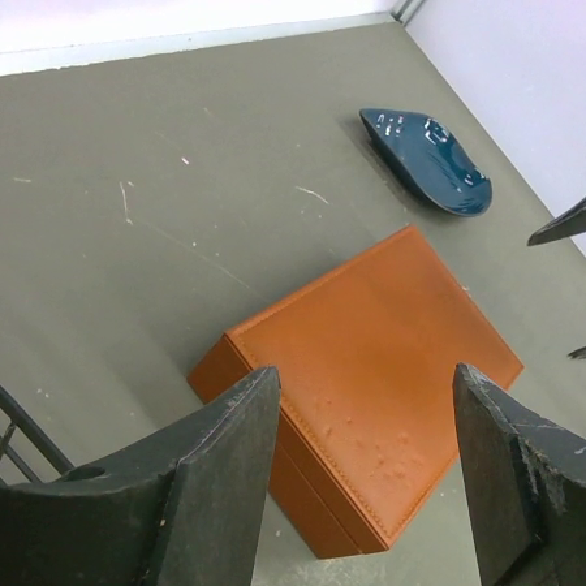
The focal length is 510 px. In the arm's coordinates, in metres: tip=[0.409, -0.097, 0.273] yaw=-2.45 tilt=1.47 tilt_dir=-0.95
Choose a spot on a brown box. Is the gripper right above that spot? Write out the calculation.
Brown box: at (367, 344)
Going straight down, the gripper lands at: (167, 522)
Offset right in the picture ~ 0.101 m
Offset up in the picture ~ 0.122 m
Picture right, in the arm's axes = (cos(yaw), sin(yaw)) = (cos(-2.45), sin(-2.45)) = (-0.770, -0.638)
Picture up, in the arm's axes = (-sin(yaw), cos(yaw)) = (0.638, -0.770)
Move = offset right * picture right + offset up * picture up = 0.101 * (-0.770, -0.638) + 0.122 * (0.638, -0.770) = (0.000, -0.158) m
New position = tip + move = (0.409, -0.097) + (0.000, -0.158) = (0.409, -0.255) m
Length of the move = sqrt(0.000**2 + (-0.158)**2) = 0.158 m
Lined up (within 0.02 m)? 0.158 >= 0.02, so no
